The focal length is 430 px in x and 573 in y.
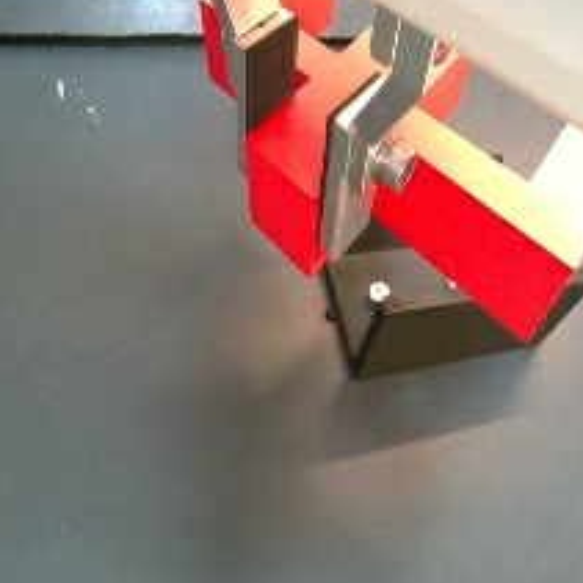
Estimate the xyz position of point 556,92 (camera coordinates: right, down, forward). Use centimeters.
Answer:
(3.8, -2.1, 6.2)

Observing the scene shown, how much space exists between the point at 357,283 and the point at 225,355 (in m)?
0.08

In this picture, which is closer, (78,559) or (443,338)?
(78,559)

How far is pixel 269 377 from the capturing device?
0.730ft

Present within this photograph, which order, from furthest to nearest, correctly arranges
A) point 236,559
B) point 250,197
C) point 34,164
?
point 34,164, point 236,559, point 250,197

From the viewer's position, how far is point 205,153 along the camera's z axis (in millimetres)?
288

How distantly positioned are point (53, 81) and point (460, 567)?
0.33 m

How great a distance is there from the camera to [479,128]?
35.8 centimetres

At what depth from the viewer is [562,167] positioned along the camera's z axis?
14.1 cm

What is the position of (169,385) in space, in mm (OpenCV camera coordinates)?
(-60, 34, 210)

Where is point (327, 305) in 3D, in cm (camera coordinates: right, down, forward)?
(2.0, 0.6, 24.9)

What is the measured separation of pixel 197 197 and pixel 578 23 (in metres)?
0.23

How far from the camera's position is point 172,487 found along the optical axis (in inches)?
7.46

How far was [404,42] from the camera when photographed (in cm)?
9.9

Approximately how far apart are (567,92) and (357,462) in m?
0.17

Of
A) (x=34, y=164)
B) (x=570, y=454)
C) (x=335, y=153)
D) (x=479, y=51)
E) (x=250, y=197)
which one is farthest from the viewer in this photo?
(x=34, y=164)

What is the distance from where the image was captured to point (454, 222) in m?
0.15

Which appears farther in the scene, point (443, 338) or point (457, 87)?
point (443, 338)

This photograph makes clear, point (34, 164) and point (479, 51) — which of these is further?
point (34, 164)

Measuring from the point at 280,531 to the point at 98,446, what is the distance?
86mm

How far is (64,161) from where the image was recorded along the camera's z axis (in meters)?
0.26

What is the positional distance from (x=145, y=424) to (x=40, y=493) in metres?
0.05

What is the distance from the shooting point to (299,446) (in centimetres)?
20.9
